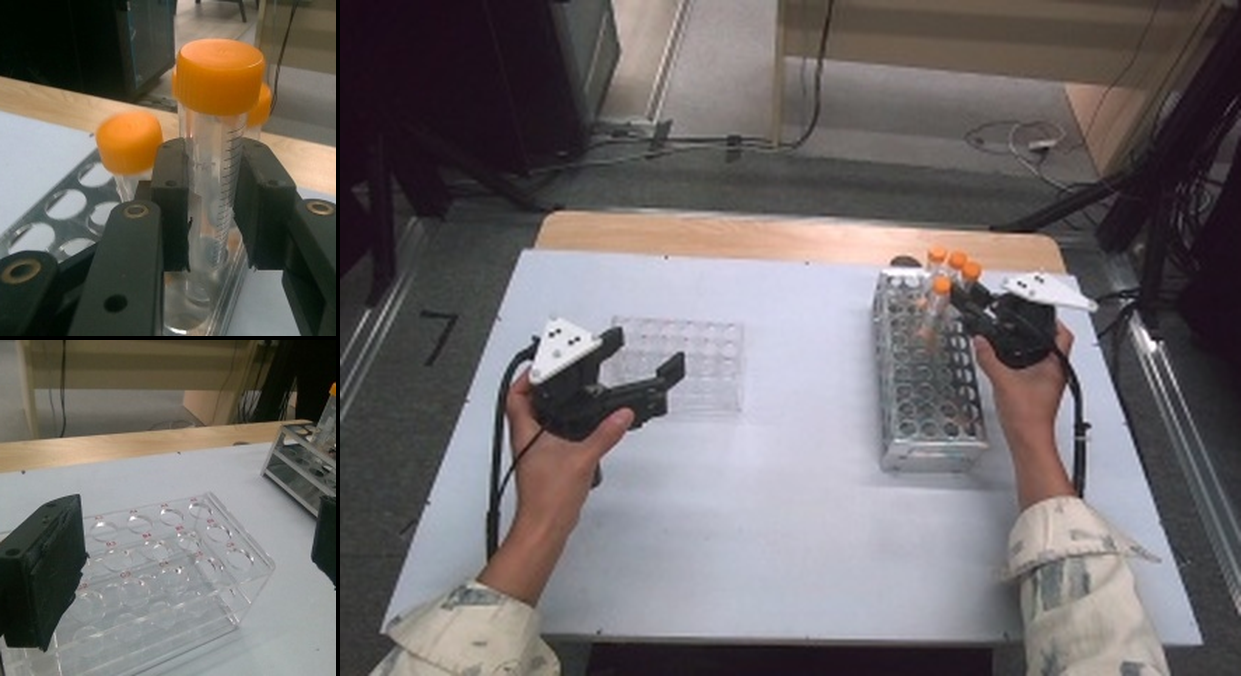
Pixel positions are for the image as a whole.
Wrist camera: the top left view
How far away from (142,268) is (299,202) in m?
0.042

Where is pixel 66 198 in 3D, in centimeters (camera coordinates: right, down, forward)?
(-8.3, 2.5, 25.6)

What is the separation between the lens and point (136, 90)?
64.85 inches

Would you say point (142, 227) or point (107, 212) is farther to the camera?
point (107, 212)

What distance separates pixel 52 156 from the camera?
0.302 metres

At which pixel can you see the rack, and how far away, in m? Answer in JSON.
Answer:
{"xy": [66, 226], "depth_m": 0.234}

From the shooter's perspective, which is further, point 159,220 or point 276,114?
point 276,114

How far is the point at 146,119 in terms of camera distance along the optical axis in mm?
94

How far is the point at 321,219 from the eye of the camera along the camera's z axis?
66mm

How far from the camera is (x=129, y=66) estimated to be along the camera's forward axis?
1509 millimetres

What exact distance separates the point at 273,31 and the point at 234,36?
1.564 metres

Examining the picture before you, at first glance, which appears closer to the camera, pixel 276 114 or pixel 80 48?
pixel 80 48

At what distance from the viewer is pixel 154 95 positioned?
72.62 inches

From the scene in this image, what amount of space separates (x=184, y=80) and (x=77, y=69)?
1402mm

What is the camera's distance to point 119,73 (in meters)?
1.465

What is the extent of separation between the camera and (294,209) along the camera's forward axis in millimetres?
72

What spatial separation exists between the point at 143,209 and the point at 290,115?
173.0 centimetres

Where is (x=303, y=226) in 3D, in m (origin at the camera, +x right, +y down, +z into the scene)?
(0.030, 0.013, 0.066)
